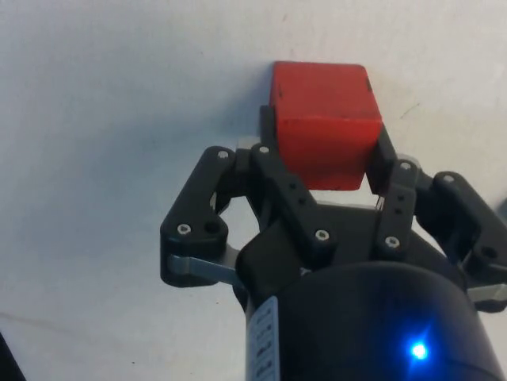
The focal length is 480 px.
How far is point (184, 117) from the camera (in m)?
0.284
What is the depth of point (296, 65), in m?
0.257
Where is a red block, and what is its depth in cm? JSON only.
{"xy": [328, 115], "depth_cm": 22.5}
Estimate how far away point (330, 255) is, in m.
0.138
